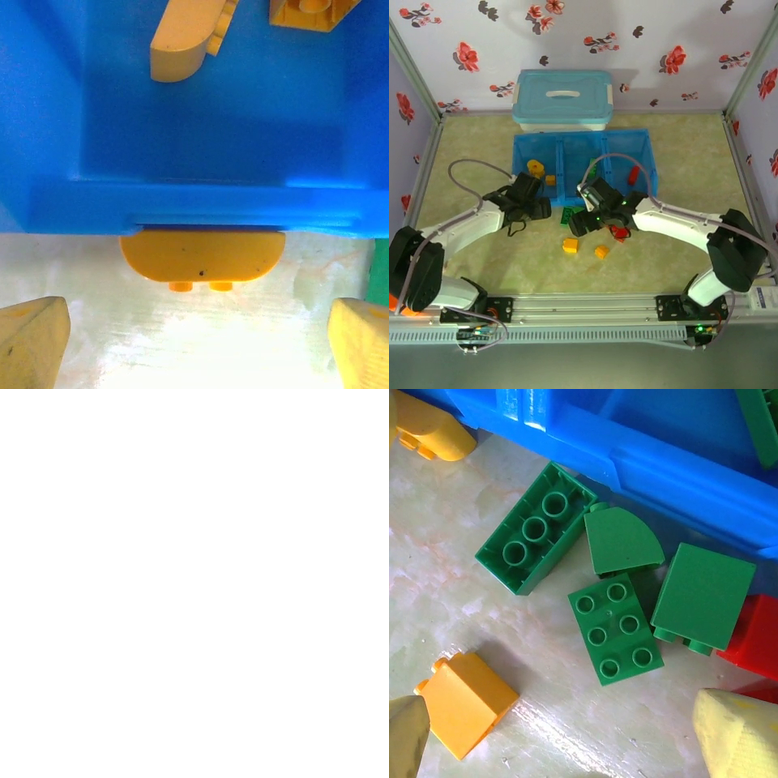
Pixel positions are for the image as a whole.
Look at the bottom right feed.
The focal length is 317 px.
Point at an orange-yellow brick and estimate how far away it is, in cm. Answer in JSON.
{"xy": [467, 707], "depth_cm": 15.4}
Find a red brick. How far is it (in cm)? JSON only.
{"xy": [770, 636], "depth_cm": 12.7}
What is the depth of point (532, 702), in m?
0.179
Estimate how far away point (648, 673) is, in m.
0.166
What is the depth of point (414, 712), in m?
0.086
